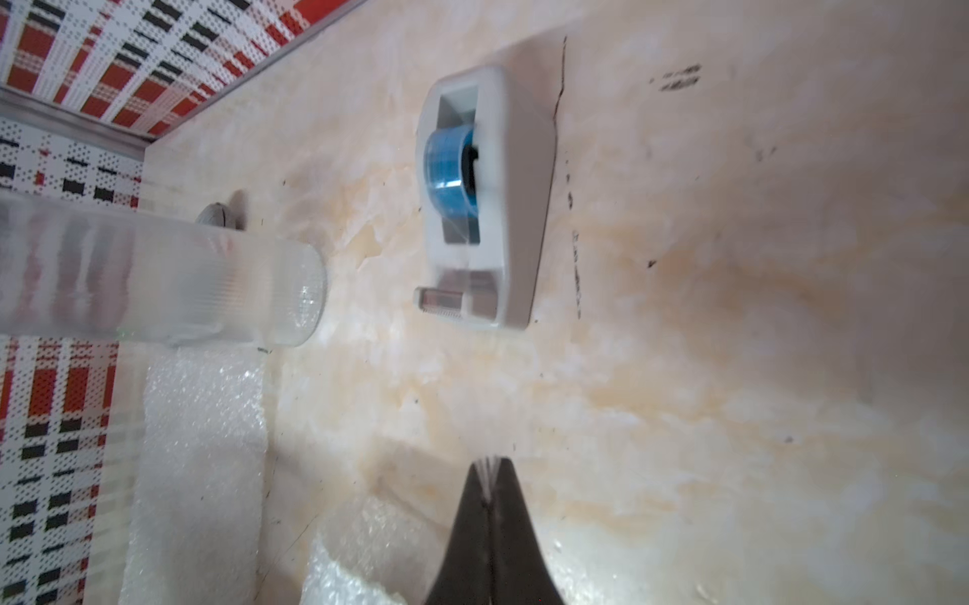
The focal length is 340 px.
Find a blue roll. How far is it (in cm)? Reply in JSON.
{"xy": [449, 152], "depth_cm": 15.0}
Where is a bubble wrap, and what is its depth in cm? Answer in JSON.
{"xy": [197, 515], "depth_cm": 35.0}
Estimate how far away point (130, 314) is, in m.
0.201
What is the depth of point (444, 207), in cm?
15.8
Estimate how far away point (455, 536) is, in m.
0.071
